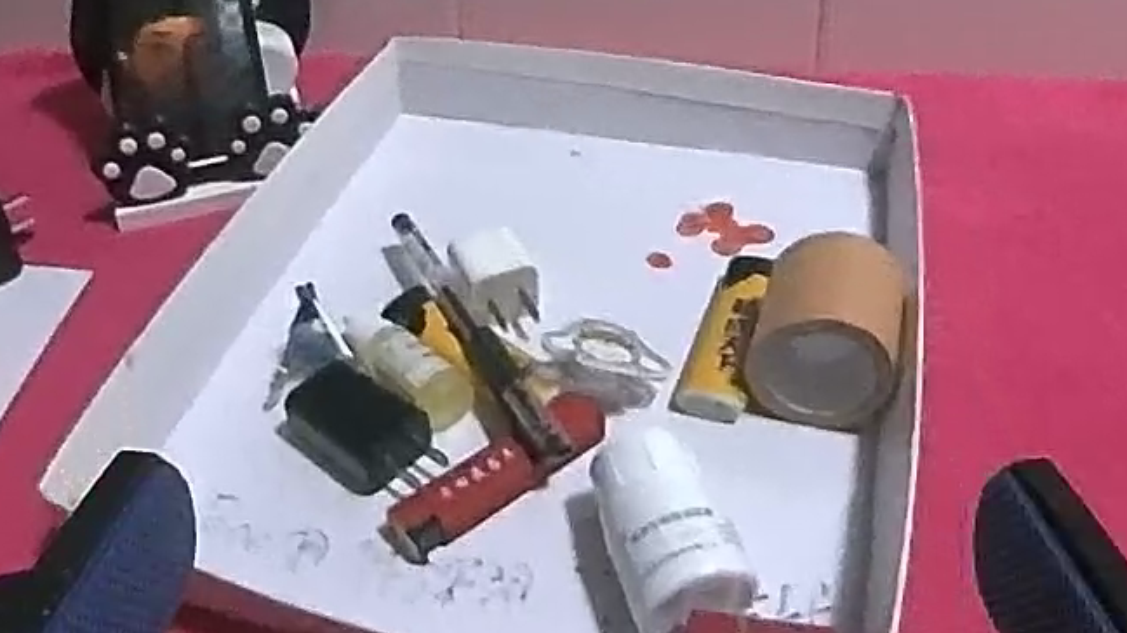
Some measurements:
The brown tape roll at (x=833, y=317) — depth (cm)?
Answer: About 33.4 cm
Jaw opening for the brown tape roll at (x=833, y=317) (cm)?
Answer: About 4.7 cm
Tell me the width of the white bottle at (x=679, y=552) in the real world. I need it in cm.
Answer: About 3.2 cm
length the brown tape roll at (x=833, y=317) please
I need it in cm.
Answer: About 6.7 cm
From where the camera stands, is the white tray at (x=581, y=152) or the white bottle at (x=679, y=552) closer?
Answer: The white bottle
